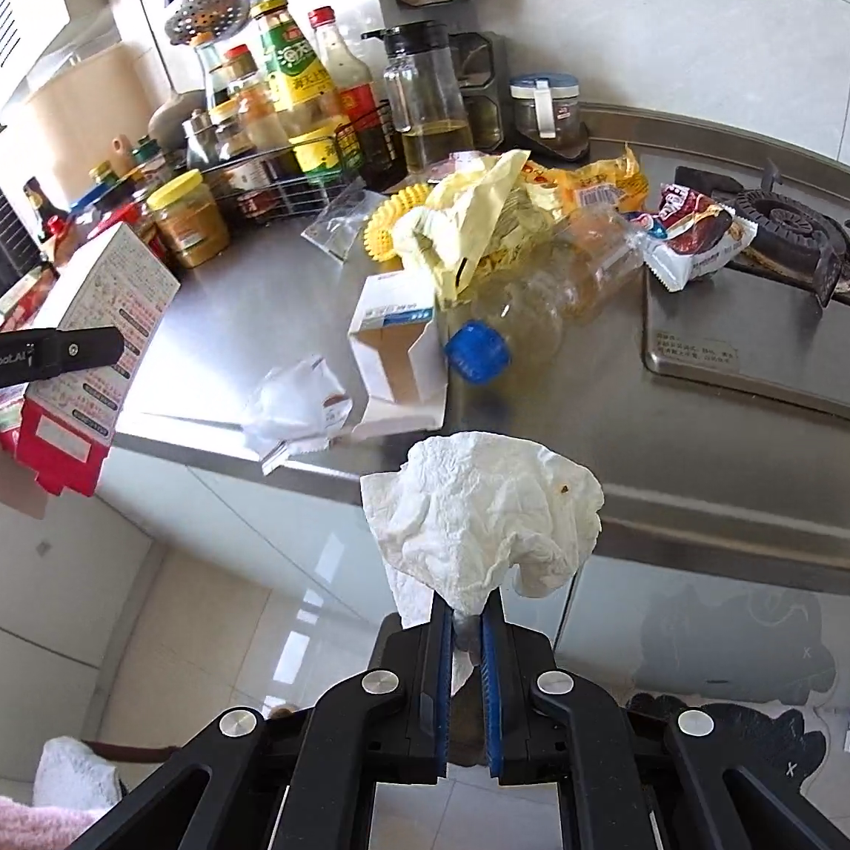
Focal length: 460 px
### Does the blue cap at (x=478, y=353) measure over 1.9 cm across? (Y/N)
Y

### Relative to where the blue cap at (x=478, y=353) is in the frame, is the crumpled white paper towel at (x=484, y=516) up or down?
down

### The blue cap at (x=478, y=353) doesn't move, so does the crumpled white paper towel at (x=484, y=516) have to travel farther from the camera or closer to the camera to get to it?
farther

